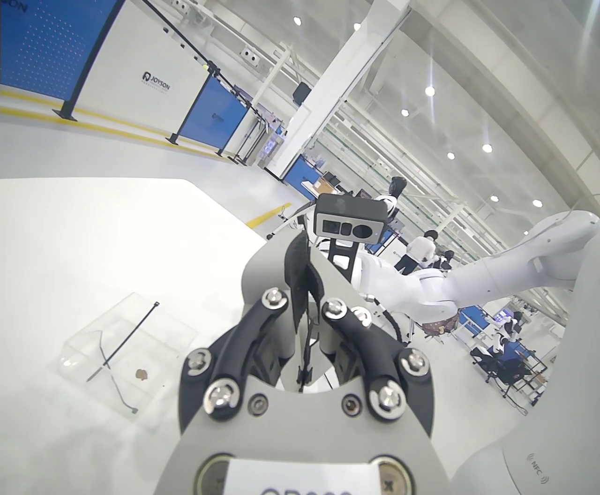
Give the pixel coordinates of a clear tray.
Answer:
[163,335]

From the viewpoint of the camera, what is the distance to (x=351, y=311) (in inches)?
3.42

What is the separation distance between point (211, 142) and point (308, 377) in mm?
4501

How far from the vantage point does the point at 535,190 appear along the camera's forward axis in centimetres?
427.8

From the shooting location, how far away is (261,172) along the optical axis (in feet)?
16.930

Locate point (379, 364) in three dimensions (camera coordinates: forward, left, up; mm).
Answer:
(68, -23, -36)

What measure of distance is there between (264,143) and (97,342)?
537.2 cm

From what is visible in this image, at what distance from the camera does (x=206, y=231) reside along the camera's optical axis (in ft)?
1.874

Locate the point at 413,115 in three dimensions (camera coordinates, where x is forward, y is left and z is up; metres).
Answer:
(4.538, -2.233, 2.749)

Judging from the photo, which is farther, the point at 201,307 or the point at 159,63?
the point at 159,63

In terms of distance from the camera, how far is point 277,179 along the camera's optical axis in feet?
16.681

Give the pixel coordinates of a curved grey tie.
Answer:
(112, 377)

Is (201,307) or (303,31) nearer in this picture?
(201,307)

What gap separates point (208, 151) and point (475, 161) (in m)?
5.277

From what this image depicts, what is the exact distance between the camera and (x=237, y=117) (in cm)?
393.7

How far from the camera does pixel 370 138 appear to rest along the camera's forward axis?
212.23 inches

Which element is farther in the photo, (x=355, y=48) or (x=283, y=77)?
(x=283, y=77)

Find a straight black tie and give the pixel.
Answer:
(138,325)

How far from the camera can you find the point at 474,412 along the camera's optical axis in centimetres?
232.7

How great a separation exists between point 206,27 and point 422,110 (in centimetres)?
451.2
